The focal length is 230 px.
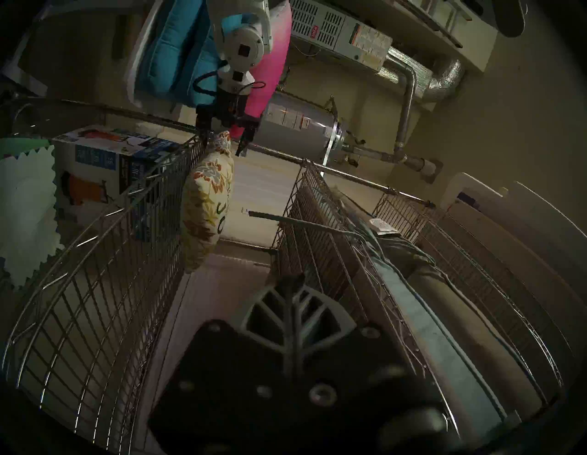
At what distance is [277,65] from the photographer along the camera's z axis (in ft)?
2.15

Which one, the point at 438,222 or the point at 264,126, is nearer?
the point at 438,222

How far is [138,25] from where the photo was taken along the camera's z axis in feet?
3.57

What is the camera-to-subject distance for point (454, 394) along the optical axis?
186mm

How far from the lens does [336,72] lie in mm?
2436

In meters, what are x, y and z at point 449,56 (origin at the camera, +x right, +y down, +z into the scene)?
(1.733, -1.790, 1.974)

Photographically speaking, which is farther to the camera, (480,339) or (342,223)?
(342,223)

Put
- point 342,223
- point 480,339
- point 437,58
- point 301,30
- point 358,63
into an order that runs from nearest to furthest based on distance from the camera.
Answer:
point 480,339, point 342,223, point 301,30, point 358,63, point 437,58

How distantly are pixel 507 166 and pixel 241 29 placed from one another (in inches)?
91.56

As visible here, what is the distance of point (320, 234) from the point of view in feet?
1.86

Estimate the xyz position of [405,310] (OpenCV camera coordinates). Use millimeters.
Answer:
(162, 125, 296)

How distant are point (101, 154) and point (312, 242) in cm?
57.2

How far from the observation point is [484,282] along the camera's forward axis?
546 millimetres

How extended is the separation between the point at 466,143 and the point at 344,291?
2.56 metres

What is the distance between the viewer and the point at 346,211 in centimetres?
47.0

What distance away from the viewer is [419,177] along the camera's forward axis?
2.66m

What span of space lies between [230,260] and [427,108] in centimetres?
300.3

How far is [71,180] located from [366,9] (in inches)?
105.29

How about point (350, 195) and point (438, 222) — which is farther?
point (350, 195)

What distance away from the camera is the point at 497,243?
0.65 meters

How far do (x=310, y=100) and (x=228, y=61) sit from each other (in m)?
2.53

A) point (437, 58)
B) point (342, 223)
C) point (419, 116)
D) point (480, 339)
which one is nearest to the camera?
point (480, 339)

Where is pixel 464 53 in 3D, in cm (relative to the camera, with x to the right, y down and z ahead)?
(175.9, -170.0, 176.7)
